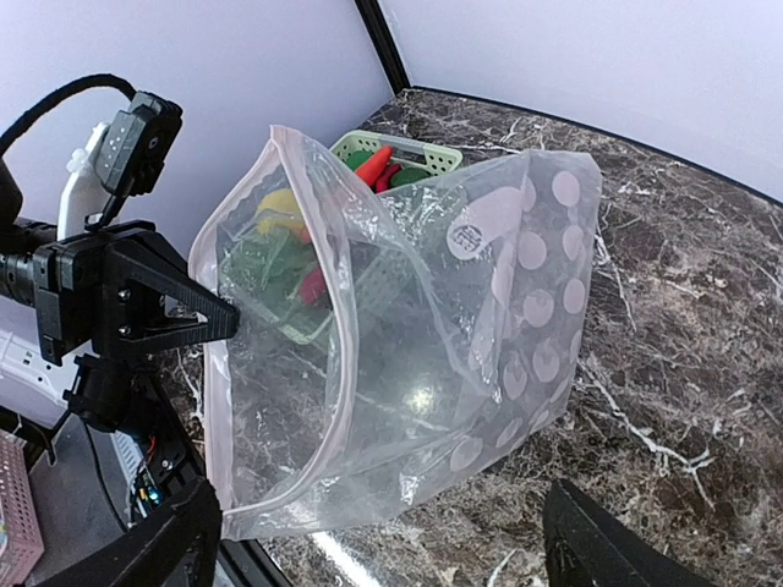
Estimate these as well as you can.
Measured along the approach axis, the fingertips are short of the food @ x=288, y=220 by 127 millimetres.
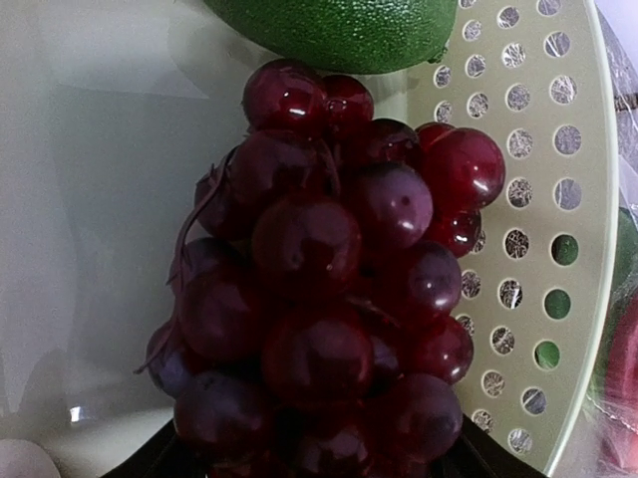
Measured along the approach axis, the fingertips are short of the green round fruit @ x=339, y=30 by 20 millimetres.
